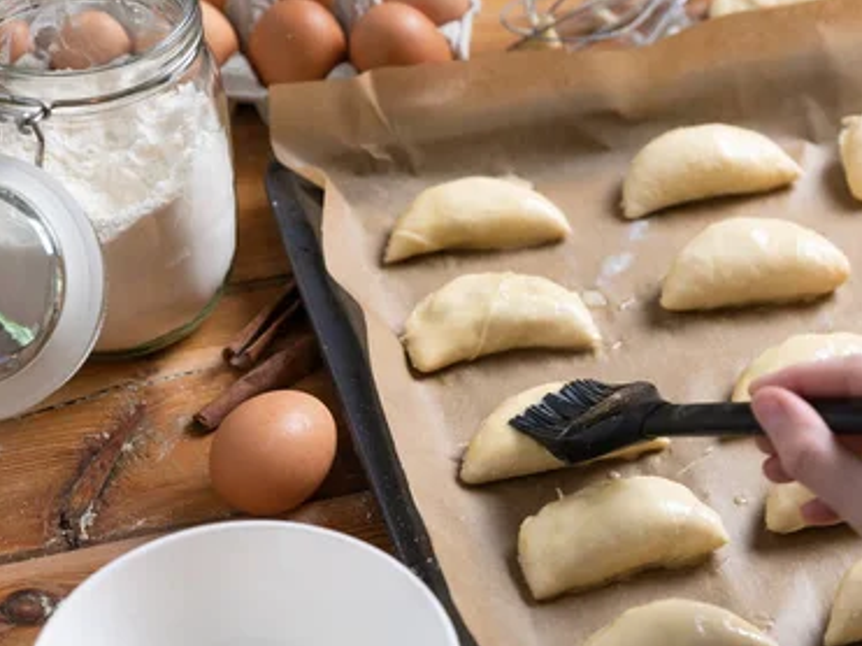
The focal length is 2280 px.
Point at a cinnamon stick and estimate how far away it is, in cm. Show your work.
Position in the image: (266, 377)
Opposite edges: (198, 424), (314, 345)
Size in pixels = sqrt((314 - 198)**2 + (424 - 345)**2) = 140 px
True size ~ 6.3 cm
Distance from the camera = focal length * true size / size in pixels = 2280 * 6.3 / 140 = 102.6 cm
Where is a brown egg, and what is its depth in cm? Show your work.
Position in the image: (273, 451)
Opposite edges: (221, 498), (324, 405)
Size in pixels = sqrt((324 - 221)**2 + (498 - 405)**2) = 139 px
True size ~ 5.7 cm
Distance from the camera = focal length * true size / size in pixels = 2280 * 5.7 / 139 = 93.5 cm
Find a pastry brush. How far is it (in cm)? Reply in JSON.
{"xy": [656, 417], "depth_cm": 90.3}
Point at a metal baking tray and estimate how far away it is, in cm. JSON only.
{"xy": [386, 461], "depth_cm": 96.5}
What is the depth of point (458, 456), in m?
0.979
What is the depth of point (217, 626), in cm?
85.7
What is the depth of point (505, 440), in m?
0.960
